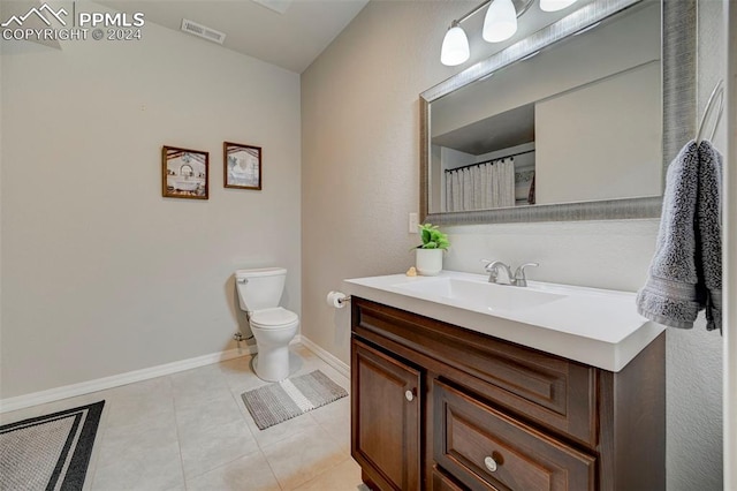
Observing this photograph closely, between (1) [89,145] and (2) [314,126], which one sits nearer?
(1) [89,145]

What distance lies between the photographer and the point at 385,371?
40.0 inches

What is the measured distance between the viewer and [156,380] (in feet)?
6.88

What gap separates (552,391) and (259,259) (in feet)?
7.82

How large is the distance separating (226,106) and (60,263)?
1.56 m

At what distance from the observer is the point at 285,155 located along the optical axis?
2.69 meters

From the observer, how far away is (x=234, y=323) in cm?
246

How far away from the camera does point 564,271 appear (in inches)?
40.8

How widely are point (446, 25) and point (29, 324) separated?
2892mm

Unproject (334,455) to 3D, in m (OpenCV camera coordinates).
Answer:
(-0.16, 0.99, 1.40)

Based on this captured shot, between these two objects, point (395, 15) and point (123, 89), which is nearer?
point (395, 15)

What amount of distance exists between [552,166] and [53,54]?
286 centimetres

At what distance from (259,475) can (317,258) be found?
1.52 metres

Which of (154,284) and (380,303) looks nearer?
(380,303)

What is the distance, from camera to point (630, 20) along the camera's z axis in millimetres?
887

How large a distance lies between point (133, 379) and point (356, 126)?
2.34 m

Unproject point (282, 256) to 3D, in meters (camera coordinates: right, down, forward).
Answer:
(-0.78, 0.10, 2.69)

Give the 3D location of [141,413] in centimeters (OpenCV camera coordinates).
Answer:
(-131, 97, 171)

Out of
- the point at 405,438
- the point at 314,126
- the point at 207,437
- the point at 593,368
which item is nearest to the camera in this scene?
the point at 593,368

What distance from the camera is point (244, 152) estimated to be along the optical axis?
247 cm

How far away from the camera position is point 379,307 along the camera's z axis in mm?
1040

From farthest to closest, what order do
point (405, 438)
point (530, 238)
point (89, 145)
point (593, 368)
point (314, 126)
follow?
point (314, 126) > point (89, 145) > point (530, 238) > point (405, 438) > point (593, 368)

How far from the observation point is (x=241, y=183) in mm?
2463
